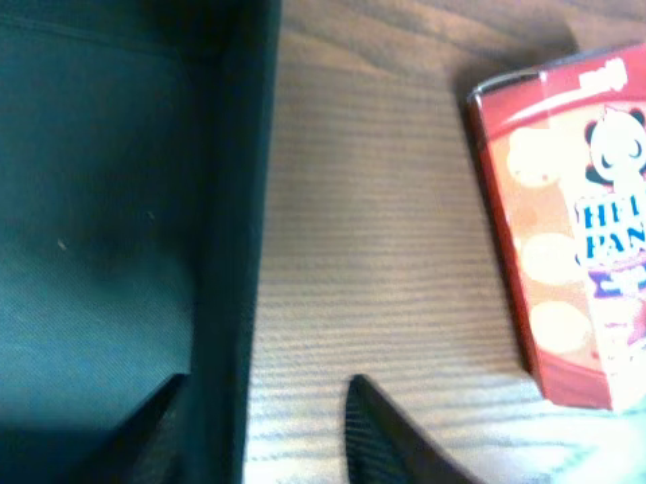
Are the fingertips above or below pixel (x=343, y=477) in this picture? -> In the picture, the fingertips are above pixel (x=343, y=477).
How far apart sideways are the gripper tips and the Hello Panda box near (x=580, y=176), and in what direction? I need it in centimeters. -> 12.2 centimetres right.
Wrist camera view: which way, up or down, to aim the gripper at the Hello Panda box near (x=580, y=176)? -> Up.
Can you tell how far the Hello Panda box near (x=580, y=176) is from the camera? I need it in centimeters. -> 16.7 centimetres, roughly.
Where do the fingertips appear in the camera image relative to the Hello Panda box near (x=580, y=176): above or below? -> In the camera image, the fingertips are below the Hello Panda box near (x=580, y=176).
